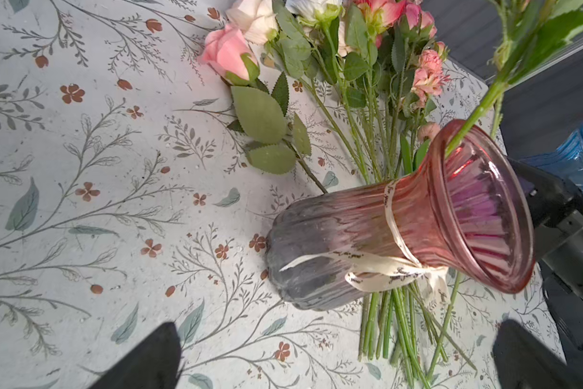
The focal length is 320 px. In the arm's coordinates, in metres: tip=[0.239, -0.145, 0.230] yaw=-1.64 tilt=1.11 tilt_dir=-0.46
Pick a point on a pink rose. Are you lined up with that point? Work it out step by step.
Pink rose: at (227, 44)
Spot straight below the gripper: (162, 346)
Offset right in the image ≈ -0.009 m, after correcting for the viewing angle (in raw pixels, the point is right of the landing spot)
Offset up in the image ≈ 0.256 m
Image right, in the arm's axes = (cos(yaw), sin(yaw)) = (cos(-1.64), sin(-1.64)) = (-0.069, -0.998)
Image up, in the arm's axes = (-sin(yaw), cos(yaw)) = (0.998, -0.069)
Move = offset right × image right + offset up × image up = -0.009 × (-0.069, -0.998) + 0.256 × (0.998, -0.069) = (0.256, -0.009) m
Goal = tip + move = (0.239, -0.145) + (0.256, -0.009) = (0.495, -0.154) m
Length of the move = √(0.256² + (-0.009)²) = 0.256 m
Lined up (within 0.02 m)? 0.256 ≥ 0.02, so no
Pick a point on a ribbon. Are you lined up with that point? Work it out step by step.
Ribbon: at (386, 273)
Spot straight below the gripper: (162, 346)
Offset right in the image ≈ 0.096 m
Offset up in the image ≈ 0.039 m
Image right, in the arm's axes = (cos(yaw), sin(yaw)) = (cos(-1.64), sin(-1.64)) = (-0.069, -0.998)
Image up, in the arm's axes = (-sin(yaw), cos(yaw)) = (0.998, -0.069)
Move = offset right × image right + offset up × image up = 0.096 × (-0.069, -0.998) + 0.039 × (0.998, -0.069) = (0.032, -0.098) m
Goal = tip + move = (0.239, -0.145) + (0.032, -0.098) = (0.271, -0.243) m
Length of the move = √(0.032² + (-0.098)²) = 0.103 m
Lined up (within 0.02 m)? 0.103 ≥ 0.02, so no
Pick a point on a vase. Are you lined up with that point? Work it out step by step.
Vase: at (462, 239)
Spot straight below the gripper: (162, 346)
Offset right in the image ≈ 0.083 m
Offset up in the image ≈ 0.043 m
Image right, in the arm's axes = (cos(yaw), sin(yaw)) = (cos(-1.64), sin(-1.64)) = (-0.069, -0.998)
Image up, in the arm's axes = (-sin(yaw), cos(yaw)) = (0.998, -0.069)
Move = offset right × image right + offset up × image up = 0.083 × (-0.069, -0.998) + 0.043 × (0.998, -0.069) = (0.037, -0.086) m
Goal = tip + move = (0.239, -0.145) + (0.037, -0.086) = (0.276, -0.231) m
Length of the move = √(0.037² + (-0.086)²) = 0.094 m
Lined up (within 0.02 m)? 0.094 ≥ 0.02, so no
